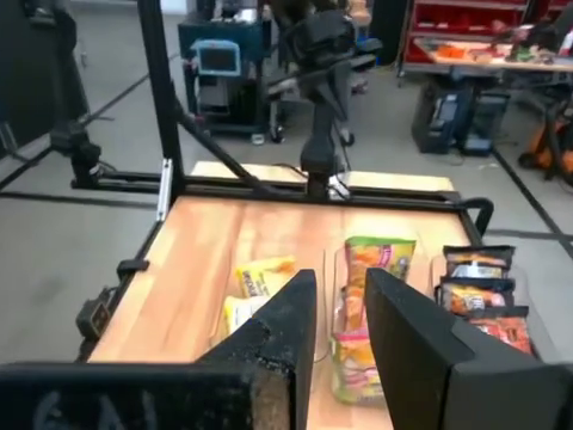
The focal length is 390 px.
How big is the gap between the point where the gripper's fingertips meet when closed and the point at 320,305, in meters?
0.636

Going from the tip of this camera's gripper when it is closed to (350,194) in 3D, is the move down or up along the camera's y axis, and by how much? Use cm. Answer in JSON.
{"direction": "up", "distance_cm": 7.3}

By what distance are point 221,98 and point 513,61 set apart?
2277 mm

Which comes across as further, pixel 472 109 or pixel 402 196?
pixel 472 109

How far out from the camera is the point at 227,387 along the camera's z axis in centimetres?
3.5

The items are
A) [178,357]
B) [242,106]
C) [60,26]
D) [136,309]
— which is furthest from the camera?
[242,106]

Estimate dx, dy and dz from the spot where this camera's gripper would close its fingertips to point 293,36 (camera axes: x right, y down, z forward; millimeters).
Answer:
(-5, -270, 431)

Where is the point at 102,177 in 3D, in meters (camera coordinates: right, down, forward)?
(-0.488, -0.100, 1.035)

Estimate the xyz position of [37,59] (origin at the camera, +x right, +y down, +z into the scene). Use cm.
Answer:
(-184.2, -115.4, 289.5)

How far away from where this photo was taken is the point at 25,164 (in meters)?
2.748

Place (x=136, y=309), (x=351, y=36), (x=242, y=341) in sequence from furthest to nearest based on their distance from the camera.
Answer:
(x=136, y=309)
(x=351, y=36)
(x=242, y=341)

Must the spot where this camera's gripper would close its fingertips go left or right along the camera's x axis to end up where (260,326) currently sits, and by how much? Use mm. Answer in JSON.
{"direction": "left", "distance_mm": 19}

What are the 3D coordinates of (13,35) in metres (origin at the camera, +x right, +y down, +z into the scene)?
(-1.871, -1.234, 2.690)

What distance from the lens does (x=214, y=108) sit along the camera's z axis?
312.7 cm

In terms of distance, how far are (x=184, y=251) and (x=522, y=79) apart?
13.646 ft

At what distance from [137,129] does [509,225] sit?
288.8 cm

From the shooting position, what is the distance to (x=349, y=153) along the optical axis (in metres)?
3.042

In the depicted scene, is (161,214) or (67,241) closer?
(161,214)

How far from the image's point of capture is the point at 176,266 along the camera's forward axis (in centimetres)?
79.6

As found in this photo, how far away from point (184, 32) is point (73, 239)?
1.564m

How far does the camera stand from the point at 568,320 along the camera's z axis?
5.711 ft

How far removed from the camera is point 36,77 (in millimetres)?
2922

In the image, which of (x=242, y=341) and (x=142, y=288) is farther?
(x=142, y=288)

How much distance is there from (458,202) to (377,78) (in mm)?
4141

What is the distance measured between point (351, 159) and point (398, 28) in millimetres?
2337

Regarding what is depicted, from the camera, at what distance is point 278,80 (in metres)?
0.539

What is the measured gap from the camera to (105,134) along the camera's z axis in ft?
10.378
